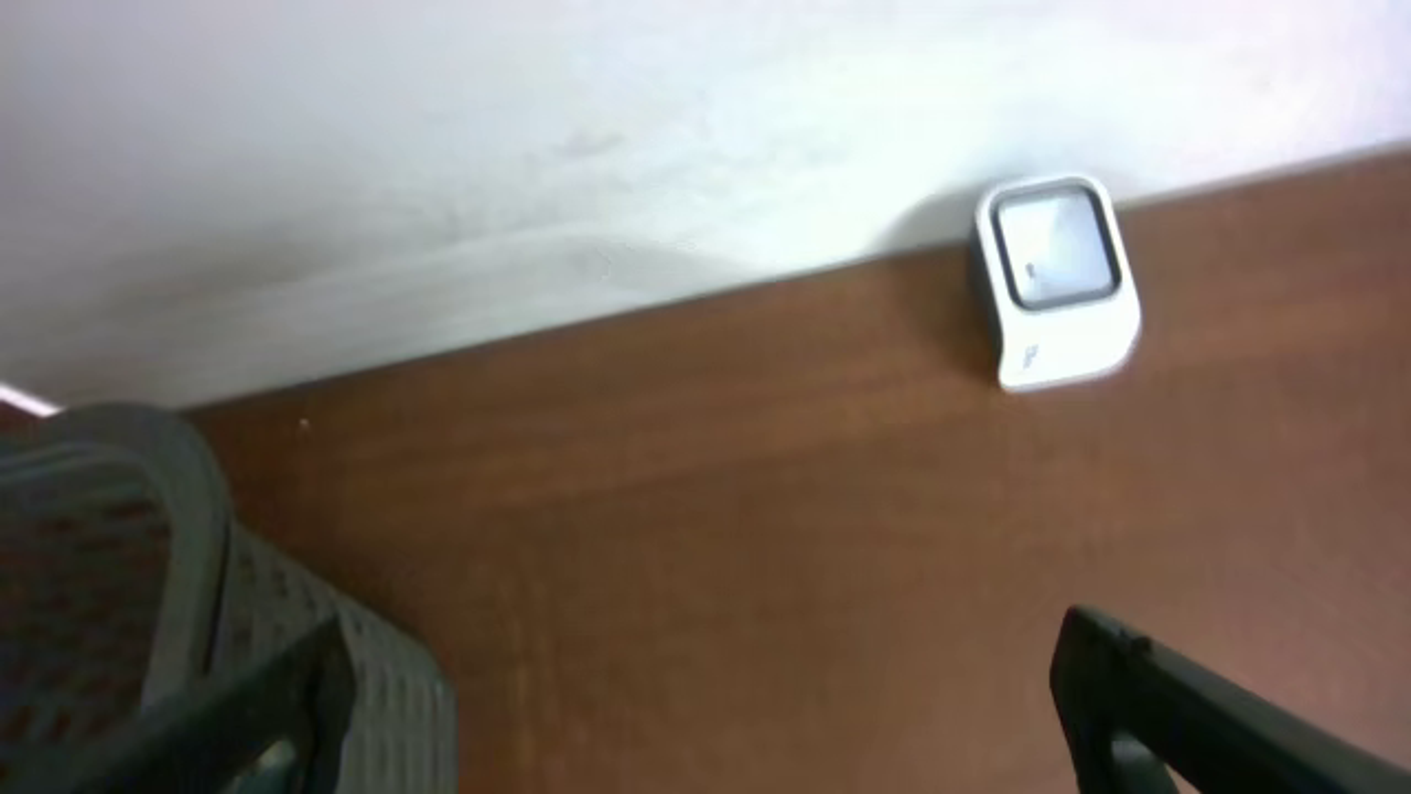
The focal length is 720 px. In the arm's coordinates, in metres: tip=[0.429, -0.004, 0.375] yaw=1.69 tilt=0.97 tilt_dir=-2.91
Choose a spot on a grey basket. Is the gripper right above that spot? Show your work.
Grey basket: at (144, 548)
Spot straight below the gripper: (802, 765)
Offset right in the picture: about -0.286 m
Offset up in the picture: about 0.078 m
Picture right, in the arm's axes = (cos(yaw), sin(yaw)) = (cos(1.69), sin(1.69)) = (-0.119, 0.993)
Picture up, in the arm's axes = (-sin(yaw), cos(yaw)) = (-0.993, -0.119)
Move = offset right * picture right + offset up * picture up = -0.286 * (-0.119, 0.993) + 0.078 * (-0.993, -0.119) = (-0.043, -0.293) m
Goal = tip + move = (0.429, -0.004) + (-0.043, -0.293) = (0.386, -0.297) m
Distance to move = sqrt((-0.043)^2 + (-0.293)^2) = 0.296 m
Lined up (within 0.02 m)? 0.296 >= 0.02, so no
